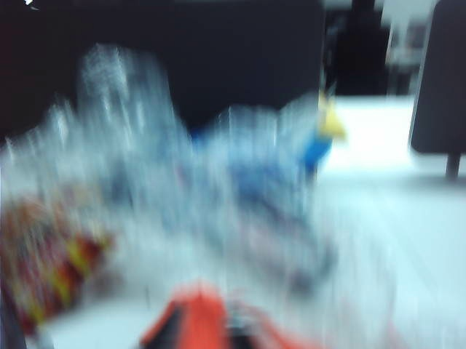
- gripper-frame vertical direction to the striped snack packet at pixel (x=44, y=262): down
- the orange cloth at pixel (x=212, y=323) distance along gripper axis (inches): 6.2
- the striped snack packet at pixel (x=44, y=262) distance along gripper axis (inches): 8.6
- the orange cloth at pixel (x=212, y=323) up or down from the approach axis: down
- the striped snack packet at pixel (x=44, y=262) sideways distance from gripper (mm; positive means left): 229
